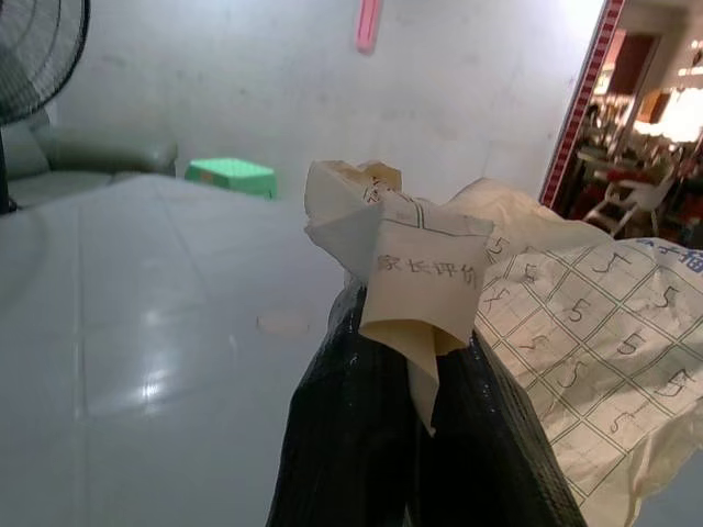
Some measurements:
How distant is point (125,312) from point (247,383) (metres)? 0.142 m
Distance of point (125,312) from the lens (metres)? It's 0.387 m away.
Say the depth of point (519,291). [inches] It's about 4.4 in away.
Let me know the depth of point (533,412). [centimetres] 6.5 cm, roughly.
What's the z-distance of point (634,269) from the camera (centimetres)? Its depth is about 11.5 cm.
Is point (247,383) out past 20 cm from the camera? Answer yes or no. yes
